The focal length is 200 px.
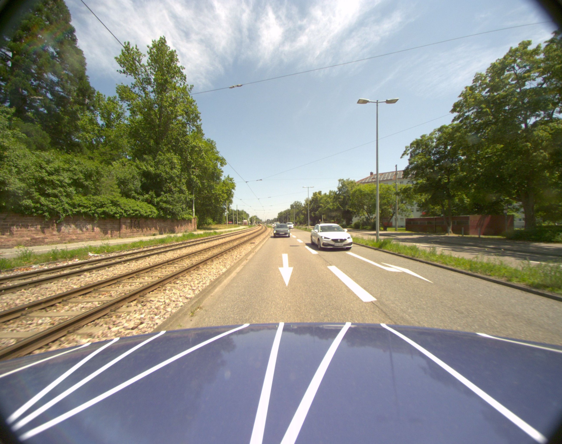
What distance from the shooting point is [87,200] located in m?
15.1

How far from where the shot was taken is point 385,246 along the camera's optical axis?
10300mm

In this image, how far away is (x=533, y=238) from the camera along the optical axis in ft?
45.7

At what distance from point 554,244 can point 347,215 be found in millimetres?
39959

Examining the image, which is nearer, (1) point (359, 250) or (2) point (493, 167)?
(1) point (359, 250)

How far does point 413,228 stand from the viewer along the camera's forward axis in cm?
3117

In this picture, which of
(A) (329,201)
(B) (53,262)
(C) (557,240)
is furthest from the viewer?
(A) (329,201)

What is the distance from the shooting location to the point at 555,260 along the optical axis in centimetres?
889

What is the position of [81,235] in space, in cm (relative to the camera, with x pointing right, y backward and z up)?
(-1477, -1451, -79)

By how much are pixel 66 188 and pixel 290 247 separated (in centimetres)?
1622

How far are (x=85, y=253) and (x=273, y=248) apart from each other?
31.3 feet

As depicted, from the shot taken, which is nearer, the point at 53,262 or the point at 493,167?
the point at 53,262

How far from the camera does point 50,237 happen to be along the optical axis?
498 inches

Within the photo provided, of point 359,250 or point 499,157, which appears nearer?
point 359,250

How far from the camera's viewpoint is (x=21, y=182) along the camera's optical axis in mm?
10963

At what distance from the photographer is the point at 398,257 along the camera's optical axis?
859cm

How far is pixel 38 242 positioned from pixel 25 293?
11522 millimetres

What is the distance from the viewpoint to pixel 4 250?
34.7ft

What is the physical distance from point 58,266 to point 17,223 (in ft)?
22.7

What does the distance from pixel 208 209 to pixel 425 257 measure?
41.1m

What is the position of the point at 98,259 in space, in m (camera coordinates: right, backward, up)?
(-8.73, -9.39, -1.68)

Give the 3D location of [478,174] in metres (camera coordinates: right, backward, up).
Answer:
(17.95, -18.01, 4.56)

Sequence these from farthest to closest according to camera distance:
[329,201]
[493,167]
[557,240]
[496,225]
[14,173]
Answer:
[329,201]
[496,225]
[493,167]
[557,240]
[14,173]
